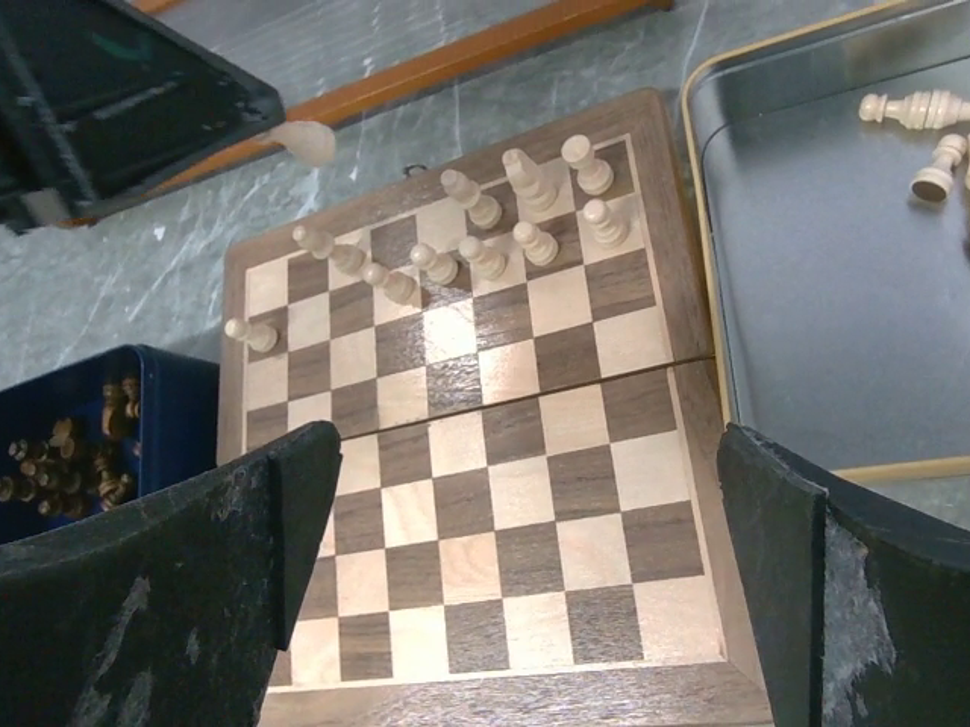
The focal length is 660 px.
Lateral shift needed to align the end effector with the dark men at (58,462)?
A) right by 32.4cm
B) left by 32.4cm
B)
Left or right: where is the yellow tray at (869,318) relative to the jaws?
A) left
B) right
B)
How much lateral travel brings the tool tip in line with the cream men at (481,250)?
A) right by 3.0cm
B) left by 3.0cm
B)
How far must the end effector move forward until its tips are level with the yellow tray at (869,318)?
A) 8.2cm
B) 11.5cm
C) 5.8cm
B)
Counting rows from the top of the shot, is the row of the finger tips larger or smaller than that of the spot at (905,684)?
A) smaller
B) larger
A)
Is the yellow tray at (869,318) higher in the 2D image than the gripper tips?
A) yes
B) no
A)
